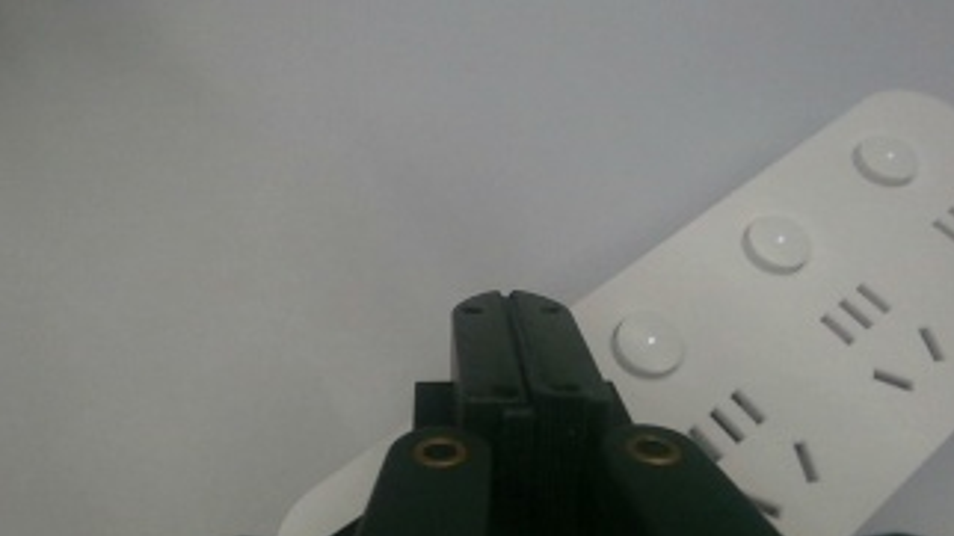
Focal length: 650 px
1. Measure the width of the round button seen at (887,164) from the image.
around 15 mm
